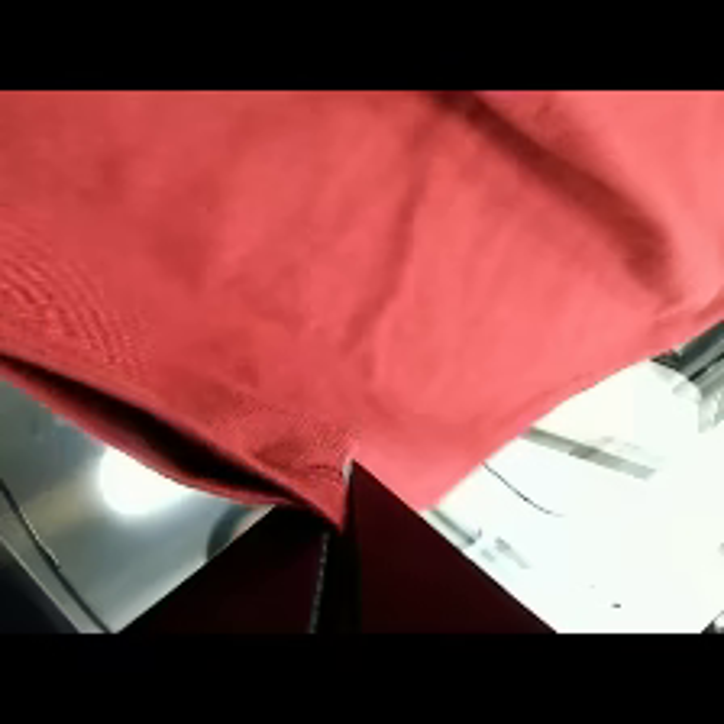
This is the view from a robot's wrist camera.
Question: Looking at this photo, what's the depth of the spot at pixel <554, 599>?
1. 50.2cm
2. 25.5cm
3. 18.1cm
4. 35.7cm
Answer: 1.

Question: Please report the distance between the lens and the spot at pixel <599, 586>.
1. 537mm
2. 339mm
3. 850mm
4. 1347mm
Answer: 1.

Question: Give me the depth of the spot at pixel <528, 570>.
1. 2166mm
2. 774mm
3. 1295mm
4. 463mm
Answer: 4.

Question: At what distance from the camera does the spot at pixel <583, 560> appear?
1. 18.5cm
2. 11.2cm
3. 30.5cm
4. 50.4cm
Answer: 4.

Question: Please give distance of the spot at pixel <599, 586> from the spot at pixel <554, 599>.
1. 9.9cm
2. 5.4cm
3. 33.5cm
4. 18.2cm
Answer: 2.

